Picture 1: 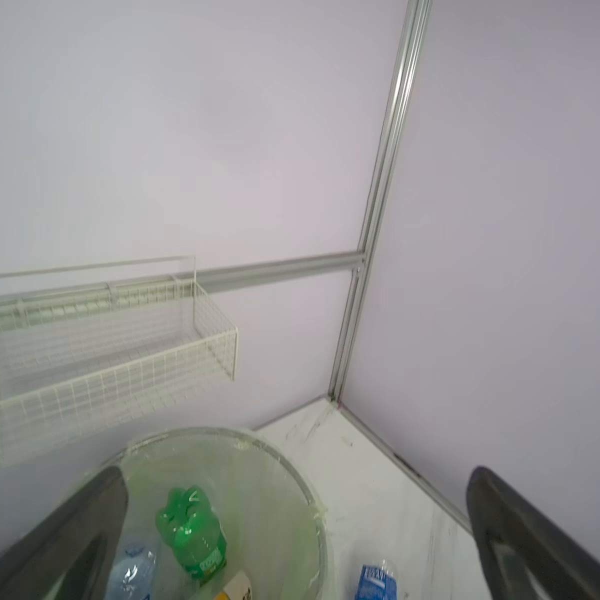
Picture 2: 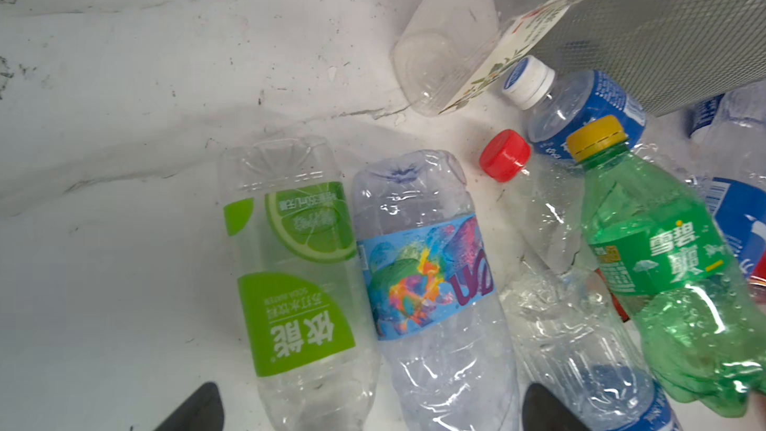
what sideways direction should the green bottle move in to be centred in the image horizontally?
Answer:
left
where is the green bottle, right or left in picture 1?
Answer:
left
